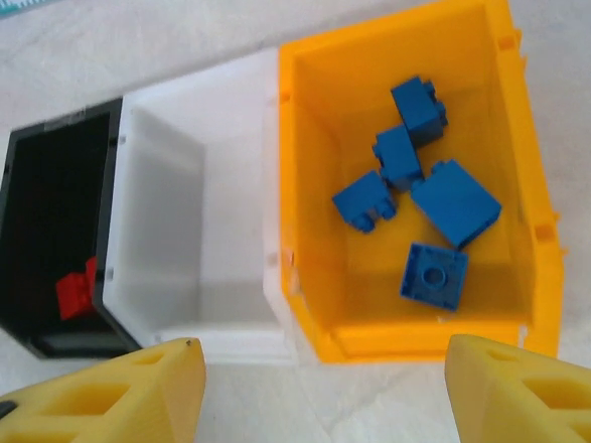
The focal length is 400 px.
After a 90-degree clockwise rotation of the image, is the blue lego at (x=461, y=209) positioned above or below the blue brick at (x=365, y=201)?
Below.

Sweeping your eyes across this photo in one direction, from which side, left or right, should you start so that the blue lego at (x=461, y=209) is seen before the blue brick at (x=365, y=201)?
Right.

